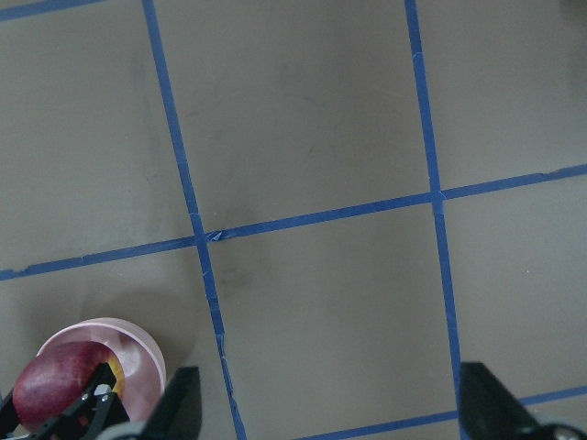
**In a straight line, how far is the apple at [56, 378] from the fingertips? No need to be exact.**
It's 27 centimeters.

